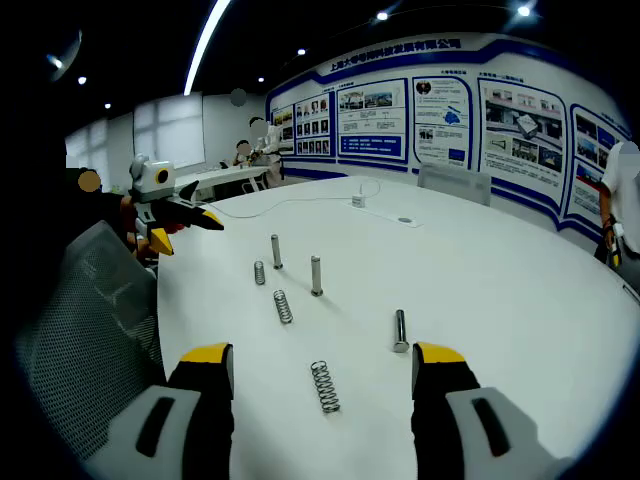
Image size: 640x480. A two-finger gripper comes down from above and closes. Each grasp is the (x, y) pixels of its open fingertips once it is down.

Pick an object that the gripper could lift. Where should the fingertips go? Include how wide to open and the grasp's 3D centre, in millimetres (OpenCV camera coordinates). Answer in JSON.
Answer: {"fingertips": [[386, 330], [412, 332]], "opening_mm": 32, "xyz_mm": [86, 98, 218]}

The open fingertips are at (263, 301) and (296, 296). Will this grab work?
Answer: Yes

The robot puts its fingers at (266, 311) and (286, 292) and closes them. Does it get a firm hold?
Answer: Yes

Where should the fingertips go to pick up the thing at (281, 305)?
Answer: [[269, 311], [296, 305]]

